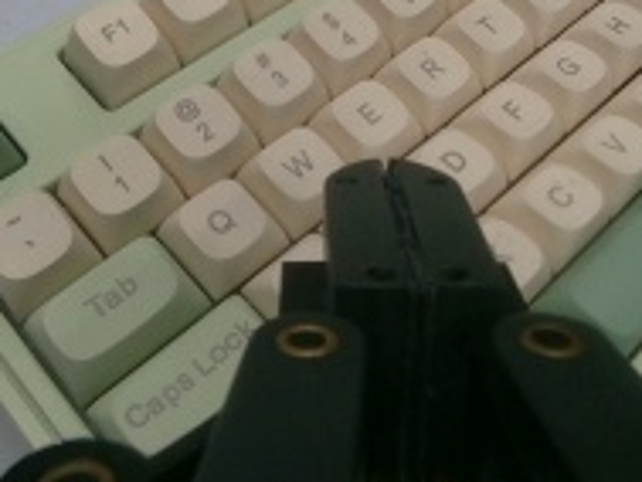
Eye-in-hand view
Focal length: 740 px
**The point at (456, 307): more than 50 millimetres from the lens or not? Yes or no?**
Yes.

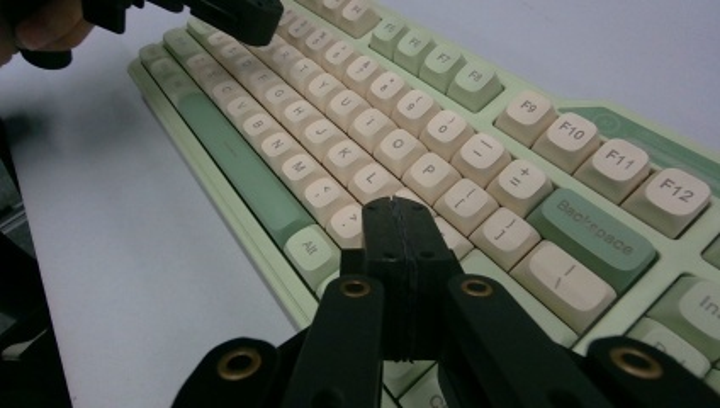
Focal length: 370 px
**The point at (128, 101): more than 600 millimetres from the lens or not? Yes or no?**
No.

